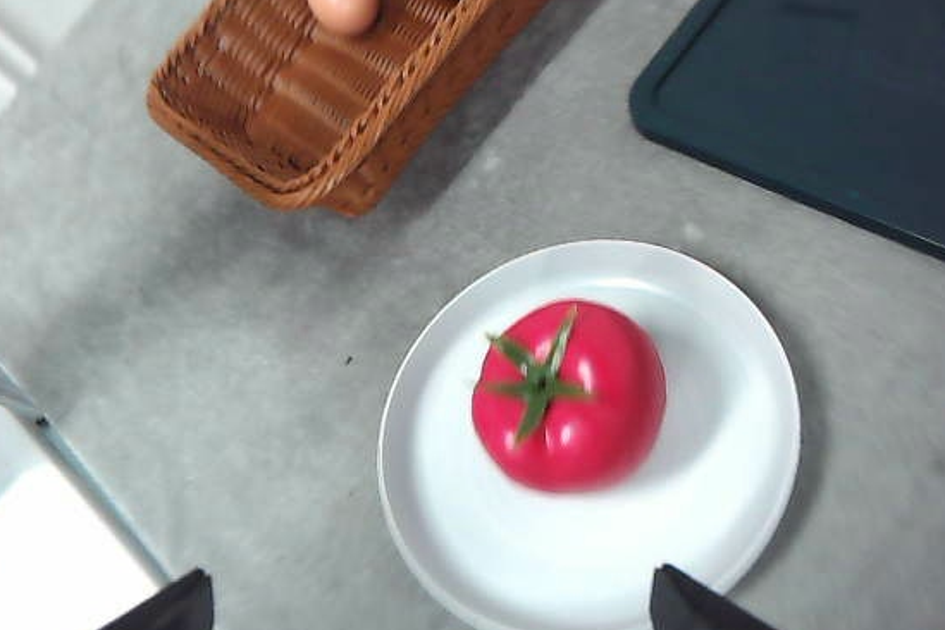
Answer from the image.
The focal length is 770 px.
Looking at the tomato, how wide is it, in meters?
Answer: 0.075 meters
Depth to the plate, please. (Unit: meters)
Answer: 0.339 meters
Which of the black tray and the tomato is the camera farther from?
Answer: the black tray
